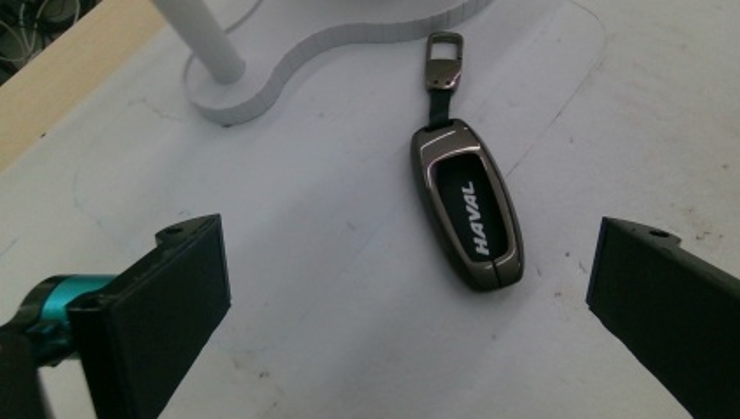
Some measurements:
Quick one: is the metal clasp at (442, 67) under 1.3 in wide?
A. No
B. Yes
B

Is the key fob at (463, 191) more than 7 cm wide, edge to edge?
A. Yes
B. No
B

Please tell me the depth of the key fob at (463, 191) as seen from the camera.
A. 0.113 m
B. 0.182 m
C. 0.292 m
B

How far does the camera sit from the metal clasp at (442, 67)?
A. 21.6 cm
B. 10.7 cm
A

